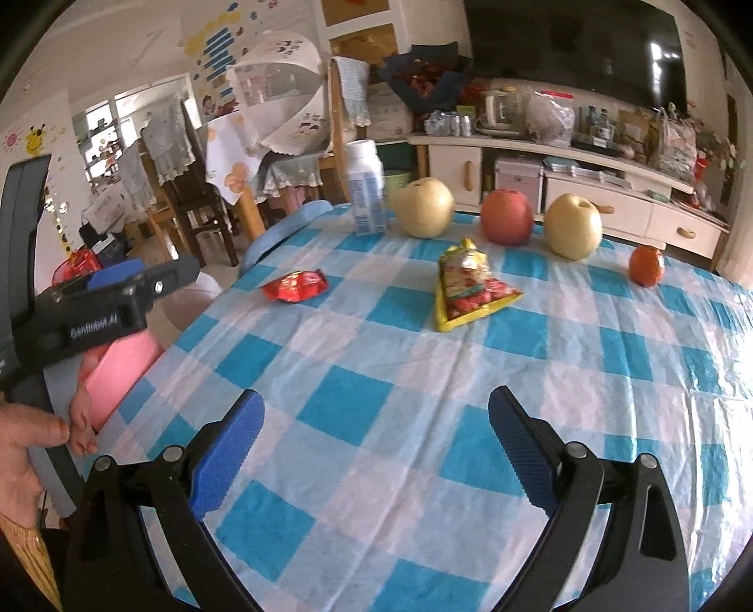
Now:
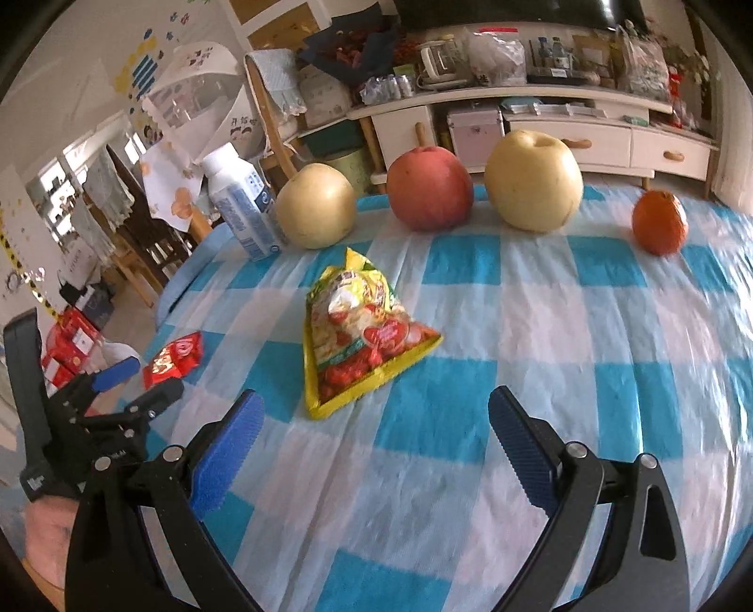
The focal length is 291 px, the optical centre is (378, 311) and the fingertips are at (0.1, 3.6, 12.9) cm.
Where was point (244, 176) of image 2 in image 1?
[378, 169]
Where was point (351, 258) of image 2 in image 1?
[468, 244]
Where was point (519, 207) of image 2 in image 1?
[562, 240]
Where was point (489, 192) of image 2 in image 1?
[545, 228]
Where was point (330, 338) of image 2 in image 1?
[460, 282]
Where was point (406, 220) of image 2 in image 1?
[490, 233]
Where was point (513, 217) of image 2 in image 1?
[557, 246]
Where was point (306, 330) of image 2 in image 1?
[439, 277]
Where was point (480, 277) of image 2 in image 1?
[536, 275]
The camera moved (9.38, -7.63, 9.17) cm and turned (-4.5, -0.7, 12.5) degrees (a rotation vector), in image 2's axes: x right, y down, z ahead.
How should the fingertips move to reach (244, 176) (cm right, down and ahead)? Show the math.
In image 1: (378, 169)
Lens distortion: too large to triangulate
Depth by eye ≈ 24.3 cm
Right of the camera ≈ -13.4 cm
Down from the camera ≈ -13.4 cm
From the fingertips = (right, down, depth) - fingertips = (-13.4, -13.4, 24.3) - (0.1, 3.6, 12.9) = (-13.5, -17.0, 11.4) cm
If I closed now, would that point be between the fingertips? no
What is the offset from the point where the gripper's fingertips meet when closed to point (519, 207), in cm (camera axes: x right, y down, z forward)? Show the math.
In image 1: (562, 240)
Lens distortion: too large to triangulate
Depth by eye ≈ 18.6 cm
Right of the camera ≈ 10.4 cm
Down from the camera ≈ -7.7 cm
From the fingertips = (right, down, depth) - fingertips = (10.4, -7.7, 18.6) - (0.1, 3.6, 12.9) = (10.3, -11.3, 5.7) cm
If I closed now, would that point be between the fingertips? no
